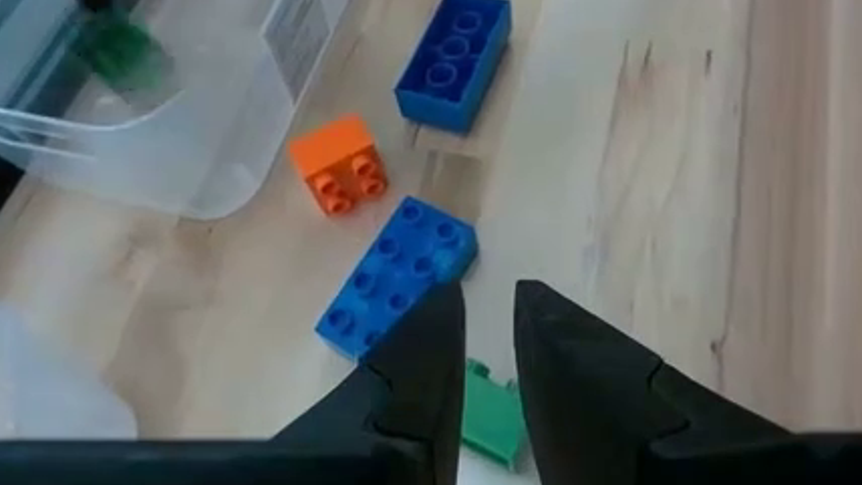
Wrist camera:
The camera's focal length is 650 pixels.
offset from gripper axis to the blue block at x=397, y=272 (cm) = left: 2, down: 5
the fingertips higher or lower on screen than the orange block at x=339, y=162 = lower
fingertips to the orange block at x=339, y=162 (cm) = 16
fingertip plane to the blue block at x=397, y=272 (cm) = 12
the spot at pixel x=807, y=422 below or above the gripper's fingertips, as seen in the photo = below
